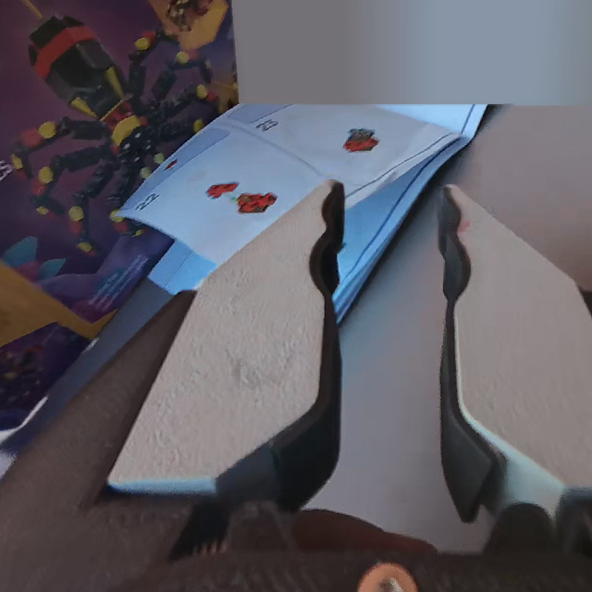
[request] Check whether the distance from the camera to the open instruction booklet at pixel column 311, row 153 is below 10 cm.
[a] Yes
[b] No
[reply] b
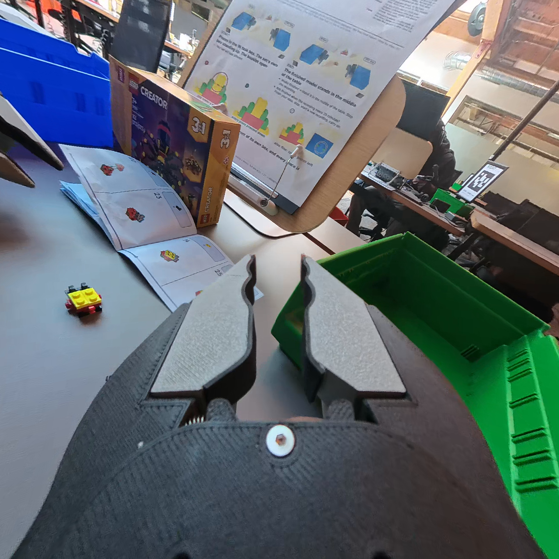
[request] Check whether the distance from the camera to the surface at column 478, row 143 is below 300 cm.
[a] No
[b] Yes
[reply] a
